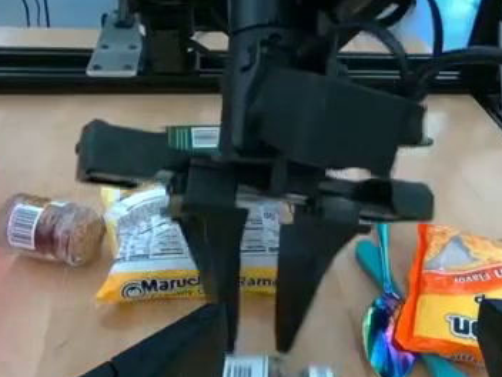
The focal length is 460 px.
Prompt: Of the seasoning jar at x=53, y=230 or the packet at x=468, y=267, which would a right-moving sweep hit last?
Response: the packet

Prompt: To stack the packet at x=468, y=267 on top of the seasoning jar at x=53, y=230, which way across the picture must the packet at x=468, y=267 be moved, left or right?
Response: left

